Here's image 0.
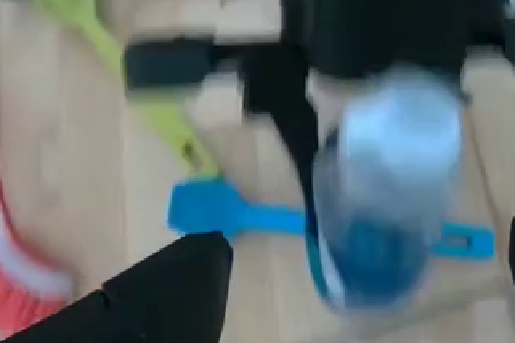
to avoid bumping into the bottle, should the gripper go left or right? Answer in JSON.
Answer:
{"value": "left"}
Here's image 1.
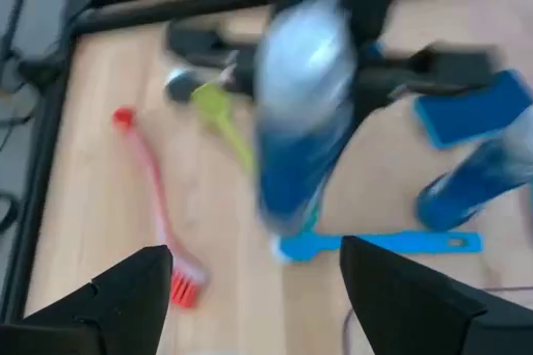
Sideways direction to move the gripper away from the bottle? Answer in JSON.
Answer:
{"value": "left"}
